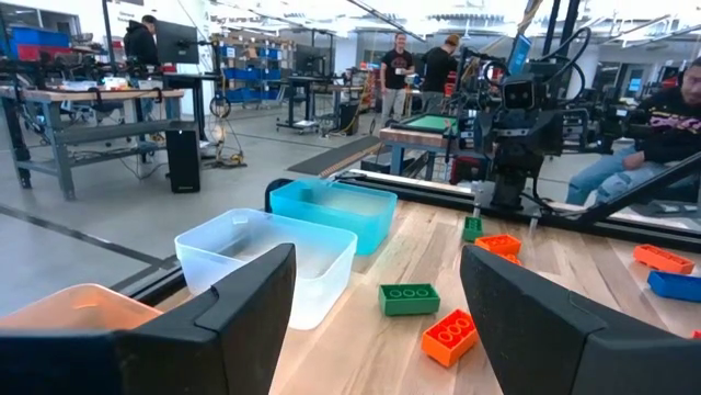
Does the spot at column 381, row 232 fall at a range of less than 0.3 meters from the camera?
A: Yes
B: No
B
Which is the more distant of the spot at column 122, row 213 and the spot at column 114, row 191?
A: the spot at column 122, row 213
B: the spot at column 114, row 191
B
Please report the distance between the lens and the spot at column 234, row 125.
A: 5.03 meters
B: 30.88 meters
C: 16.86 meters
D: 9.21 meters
A
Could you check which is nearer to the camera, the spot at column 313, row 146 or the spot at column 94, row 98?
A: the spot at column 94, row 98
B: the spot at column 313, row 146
A
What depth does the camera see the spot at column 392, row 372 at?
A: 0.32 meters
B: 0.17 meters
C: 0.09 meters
A
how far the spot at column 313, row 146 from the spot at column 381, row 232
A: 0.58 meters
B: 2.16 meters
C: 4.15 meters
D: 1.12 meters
C
